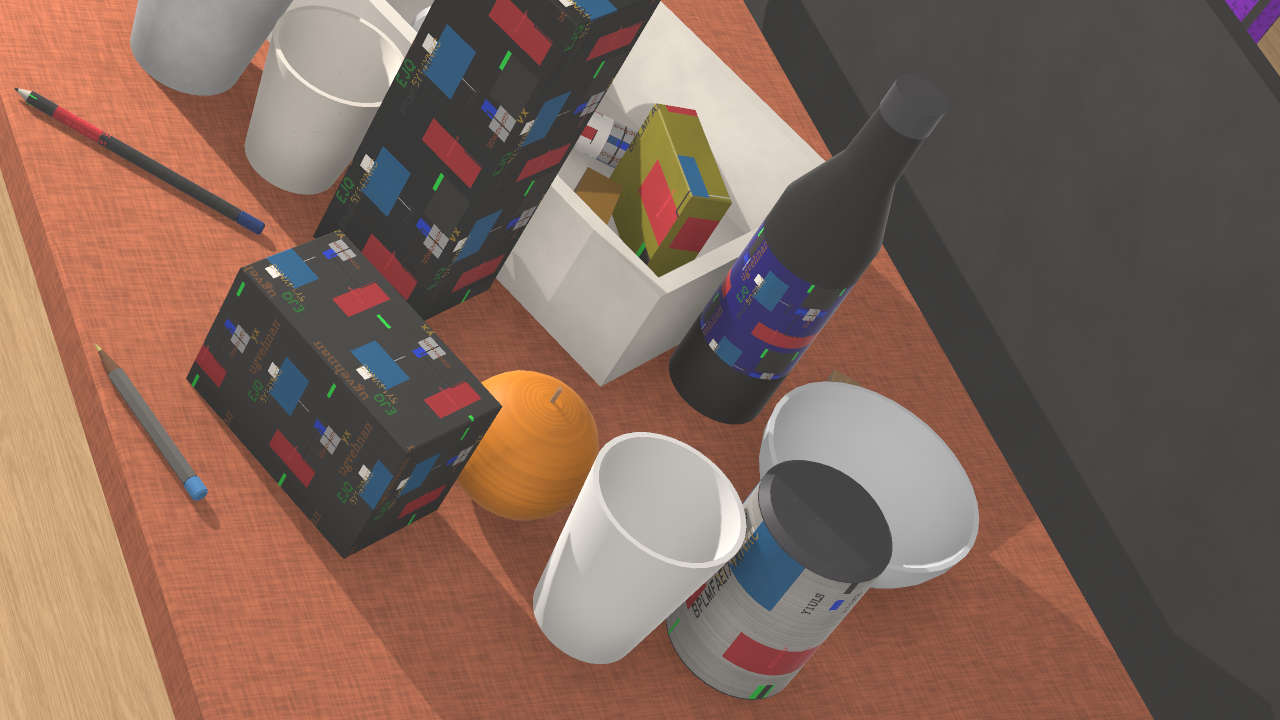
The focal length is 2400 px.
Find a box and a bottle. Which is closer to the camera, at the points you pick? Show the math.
Box: at (341, 391), depth ≈ 111.5 cm
Bottle: at (801, 263), depth ≈ 126.3 cm
Compare the depths: 111.5 < 126.3
Answer: box
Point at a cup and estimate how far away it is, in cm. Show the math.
Position in the image: (309, 120)
Edge pixels: (269, 182), (352, 15)
Size in the image = √((352 - 269)² + (182 - 15)²) = 186 px
Actual size ≈ 10.2 cm
Depth = focal length · actual size / size in the image = 2400 · 10.2 / 186 = 131.6 cm
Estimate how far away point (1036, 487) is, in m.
1.670
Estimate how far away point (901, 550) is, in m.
1.327
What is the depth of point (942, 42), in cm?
174.6
